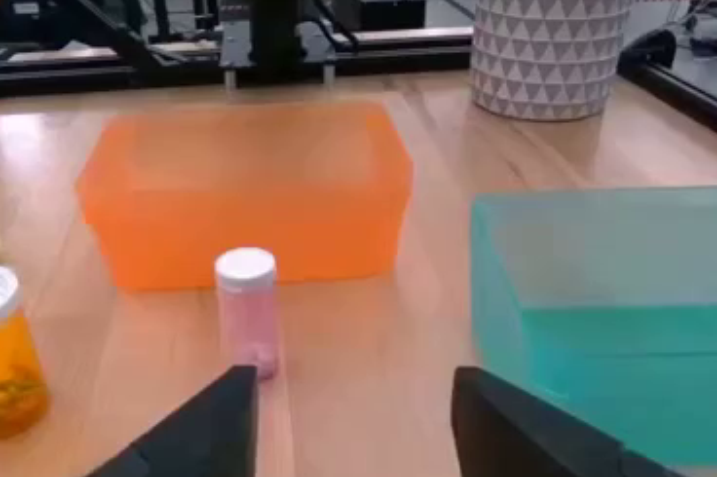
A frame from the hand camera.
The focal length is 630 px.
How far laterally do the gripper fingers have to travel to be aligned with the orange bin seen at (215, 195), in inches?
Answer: left: 2.2 in
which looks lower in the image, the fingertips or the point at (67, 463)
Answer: the point at (67, 463)
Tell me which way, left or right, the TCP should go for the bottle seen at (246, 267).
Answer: left
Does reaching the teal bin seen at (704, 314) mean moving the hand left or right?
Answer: right
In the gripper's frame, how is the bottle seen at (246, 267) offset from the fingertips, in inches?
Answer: left: 1.4 in, down: 1.2 in and forward: 6.7 in
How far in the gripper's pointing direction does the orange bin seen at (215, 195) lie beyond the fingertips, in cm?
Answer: 23.3 cm
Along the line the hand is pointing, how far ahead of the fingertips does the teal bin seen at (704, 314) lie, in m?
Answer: 0.219 m
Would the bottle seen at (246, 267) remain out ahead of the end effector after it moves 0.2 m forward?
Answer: no
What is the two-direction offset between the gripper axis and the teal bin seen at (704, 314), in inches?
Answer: right: 8.1 in and down: 2.9 in
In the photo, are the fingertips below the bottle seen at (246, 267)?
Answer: yes
